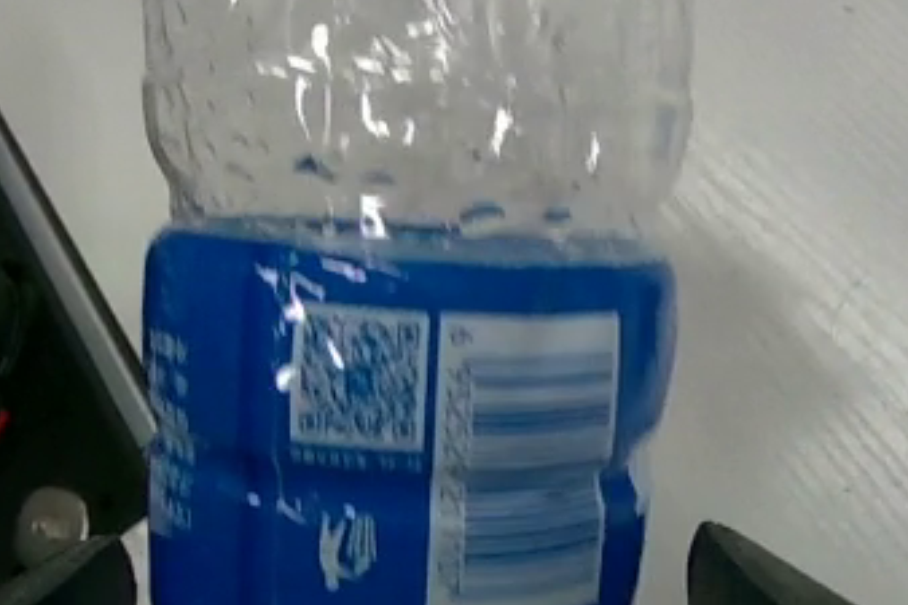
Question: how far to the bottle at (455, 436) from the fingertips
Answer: roughly 5.1 centimeters

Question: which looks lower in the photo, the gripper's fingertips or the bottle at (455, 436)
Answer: the gripper's fingertips

